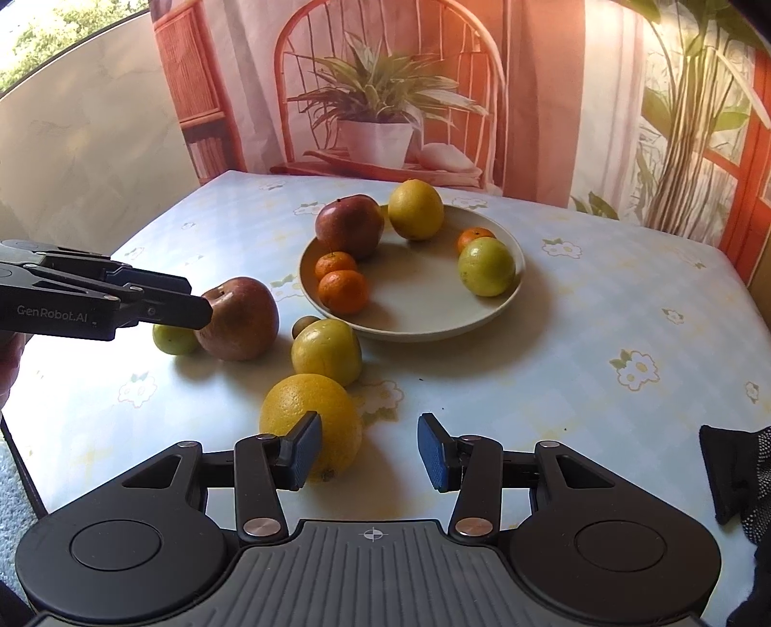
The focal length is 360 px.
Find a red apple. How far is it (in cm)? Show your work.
Pixel: (242, 329)
Edges: (230, 360), (247, 277)
Span in the image = √((247 − 230)² + (360 − 277)²) = 85 px
True span ≈ 6.2 cm
Depth = focal length × true span / span in the image = 360 × 6.2 / 85 = 26.3 cm
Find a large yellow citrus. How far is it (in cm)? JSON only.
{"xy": [298, 395], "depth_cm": 17.8}
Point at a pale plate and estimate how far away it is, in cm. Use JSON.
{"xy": [418, 297], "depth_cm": 29.6}
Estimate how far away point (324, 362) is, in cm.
21.8
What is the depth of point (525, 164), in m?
0.474
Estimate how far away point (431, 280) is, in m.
0.309
